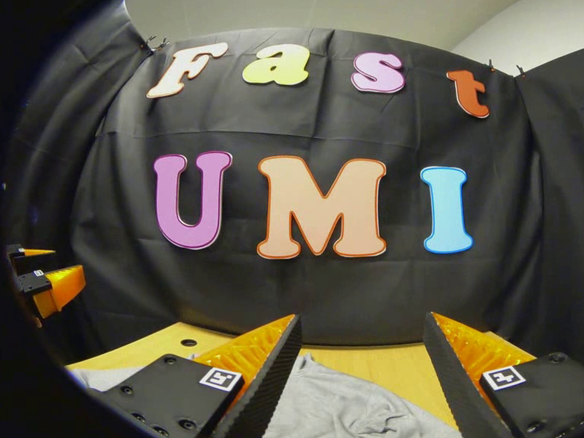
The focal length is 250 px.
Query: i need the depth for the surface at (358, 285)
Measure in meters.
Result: 0.668 meters.
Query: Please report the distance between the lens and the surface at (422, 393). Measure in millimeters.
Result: 352 millimeters.
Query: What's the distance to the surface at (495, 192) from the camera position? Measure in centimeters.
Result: 64.0 centimeters.
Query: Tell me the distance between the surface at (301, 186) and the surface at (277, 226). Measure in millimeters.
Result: 147 millimeters.
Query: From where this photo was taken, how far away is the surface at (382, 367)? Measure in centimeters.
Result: 50.5 centimeters.
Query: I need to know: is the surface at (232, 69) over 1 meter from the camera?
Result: No.
